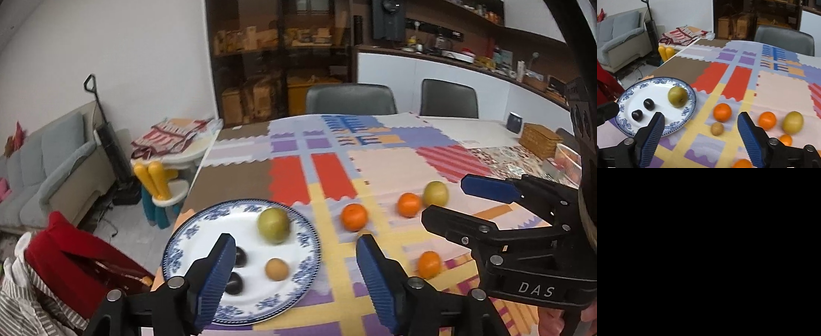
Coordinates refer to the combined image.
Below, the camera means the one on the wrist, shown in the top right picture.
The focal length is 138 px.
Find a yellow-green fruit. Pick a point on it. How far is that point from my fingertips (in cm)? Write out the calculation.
Where the fingertips would meet: pixel (702, 114), depth ≈ 12.9 cm
Yellow-green fruit: pixel (678, 96), depth ≈ 30.9 cm
Ahead = object depth - fingertip depth = 30.9 - 12.9 = 18.0 cm
Right of the fingertips ≈ -5.4 cm
Down from the fingertips ≈ 0.8 cm
Total distance = √(ahead² + right² + down²) = √(18.0² + (-5.4)² + 0.8²) = 18.8 cm
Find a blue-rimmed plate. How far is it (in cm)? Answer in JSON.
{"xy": [625, 94], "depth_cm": 35.1}
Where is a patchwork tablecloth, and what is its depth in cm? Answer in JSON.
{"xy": [778, 93], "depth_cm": 35.1}
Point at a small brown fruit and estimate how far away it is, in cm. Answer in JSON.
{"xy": [717, 128], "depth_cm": 25.0}
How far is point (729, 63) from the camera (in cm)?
50.9
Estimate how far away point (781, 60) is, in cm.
51.7
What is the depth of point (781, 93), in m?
0.350
